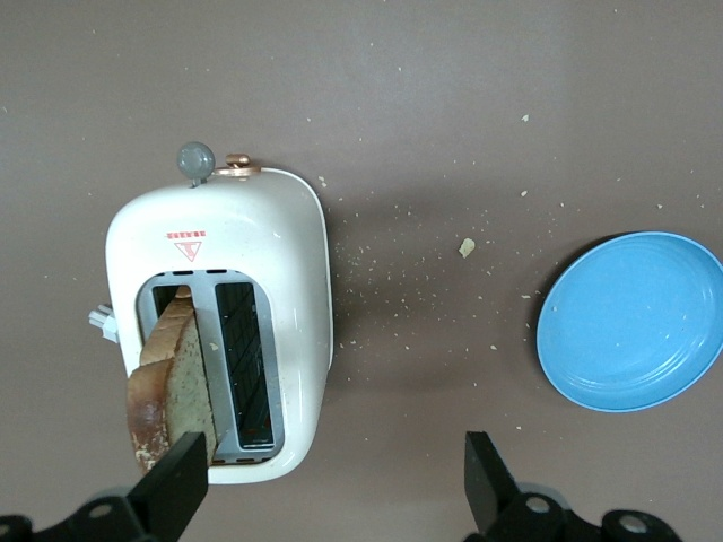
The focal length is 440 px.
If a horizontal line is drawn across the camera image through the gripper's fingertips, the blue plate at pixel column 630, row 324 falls above it.
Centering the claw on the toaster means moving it 3 in to the left and 3 in up.
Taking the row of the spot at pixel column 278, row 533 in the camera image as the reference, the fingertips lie above it.
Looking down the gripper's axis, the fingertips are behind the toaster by 4 in.
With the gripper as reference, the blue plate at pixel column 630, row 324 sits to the right.
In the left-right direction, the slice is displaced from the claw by 4 in to the left.
